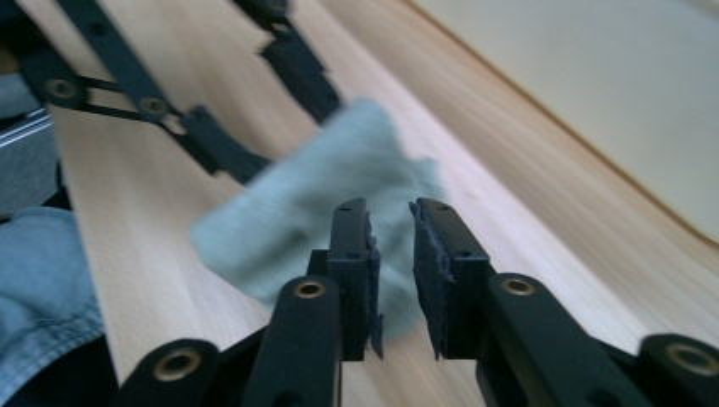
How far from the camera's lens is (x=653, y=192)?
0.15 meters

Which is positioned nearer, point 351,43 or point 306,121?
point 306,121

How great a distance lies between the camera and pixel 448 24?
20.3cm

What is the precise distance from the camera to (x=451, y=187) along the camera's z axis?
0.543 ft

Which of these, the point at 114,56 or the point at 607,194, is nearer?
the point at 114,56

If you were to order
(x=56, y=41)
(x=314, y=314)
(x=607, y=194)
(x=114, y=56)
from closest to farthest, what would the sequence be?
(x=314, y=314)
(x=114, y=56)
(x=607, y=194)
(x=56, y=41)

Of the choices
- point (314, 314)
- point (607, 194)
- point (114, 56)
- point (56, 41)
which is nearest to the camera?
point (314, 314)

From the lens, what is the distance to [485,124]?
0.591ft

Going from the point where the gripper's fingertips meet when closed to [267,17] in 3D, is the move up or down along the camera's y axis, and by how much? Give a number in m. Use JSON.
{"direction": "up", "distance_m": 0.073}

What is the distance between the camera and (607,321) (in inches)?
5.29

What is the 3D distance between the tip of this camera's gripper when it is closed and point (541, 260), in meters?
0.07

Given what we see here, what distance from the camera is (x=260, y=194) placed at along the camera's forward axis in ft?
0.33

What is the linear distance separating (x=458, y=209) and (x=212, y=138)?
0.10 m

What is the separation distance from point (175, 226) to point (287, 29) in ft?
0.33

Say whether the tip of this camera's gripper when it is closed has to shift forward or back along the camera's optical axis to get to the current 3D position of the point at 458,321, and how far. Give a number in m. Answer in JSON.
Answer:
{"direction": "back", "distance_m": 0.041}

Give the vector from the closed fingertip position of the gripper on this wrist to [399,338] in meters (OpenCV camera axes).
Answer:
(0.006, 0.043, 0.024)

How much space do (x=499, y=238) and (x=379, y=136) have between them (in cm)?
7.8

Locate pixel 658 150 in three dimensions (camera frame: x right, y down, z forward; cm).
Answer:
(11.2, -2.0, 13.7)

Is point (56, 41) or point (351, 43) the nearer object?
point (351, 43)

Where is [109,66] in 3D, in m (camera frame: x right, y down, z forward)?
(-0.074, -0.040, 0.108)

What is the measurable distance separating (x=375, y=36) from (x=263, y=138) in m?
0.09

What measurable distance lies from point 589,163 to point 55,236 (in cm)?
31.9

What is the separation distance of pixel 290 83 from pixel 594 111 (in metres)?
0.12

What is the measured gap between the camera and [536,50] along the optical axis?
16.0 cm

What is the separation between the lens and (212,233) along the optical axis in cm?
11.6

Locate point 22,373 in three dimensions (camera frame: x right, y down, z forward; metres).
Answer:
(-0.170, 0.087, 0.186)

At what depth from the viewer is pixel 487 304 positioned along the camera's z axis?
2.64 inches
